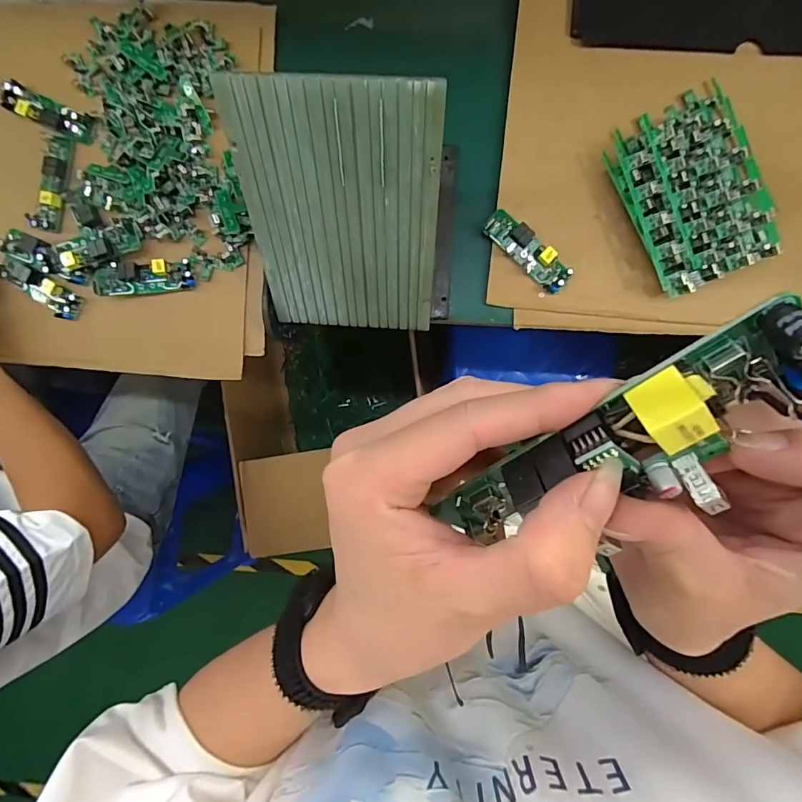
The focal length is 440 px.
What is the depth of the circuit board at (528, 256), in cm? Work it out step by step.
Opposite edges: (491, 215), (565, 285)
True size ~ 11.6 cm
Size in the image = sqrt((565 - 491)**2 + (285 - 215)**2) = 102 px
Distance = focal length * true size / size in the image = 440 * 11.6 / 102 = 50.0 cm
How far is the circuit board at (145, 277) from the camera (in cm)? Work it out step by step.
Opposite edges: (92, 281), (196, 274)
True size ~ 12.5 cm
Size in the image = sqrt((196 - 92)**2 + (281 - 274)**2) = 104 px
Distance = focal length * true size / size in the image = 440 * 12.5 / 104 = 52.9 cm
